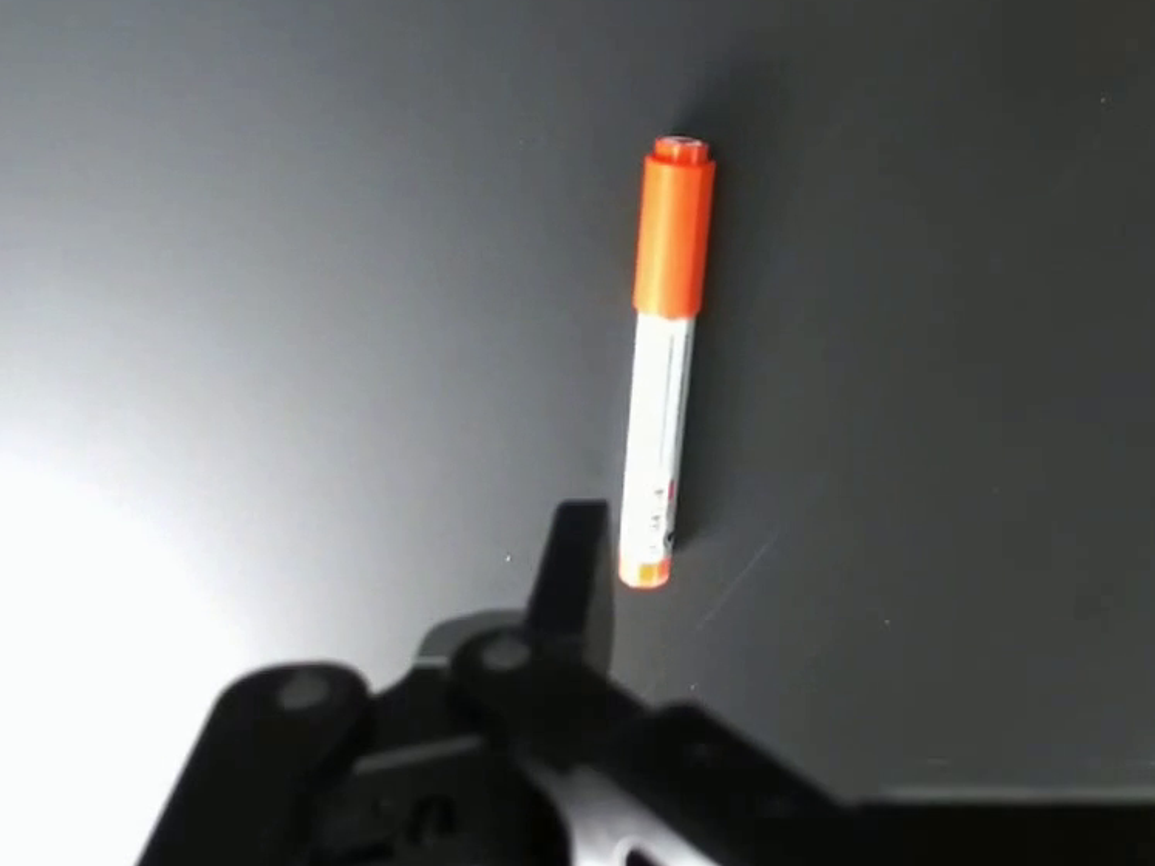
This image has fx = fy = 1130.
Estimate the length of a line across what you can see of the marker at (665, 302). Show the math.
True span ≈ 14.1 cm
Opposite edges: (637, 588), (682, 139)
Span in pixels = √((682 − 637)² + (588 − 139)²) = 451 px
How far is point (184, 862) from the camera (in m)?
0.086
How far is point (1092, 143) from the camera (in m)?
0.332
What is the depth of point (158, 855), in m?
0.087
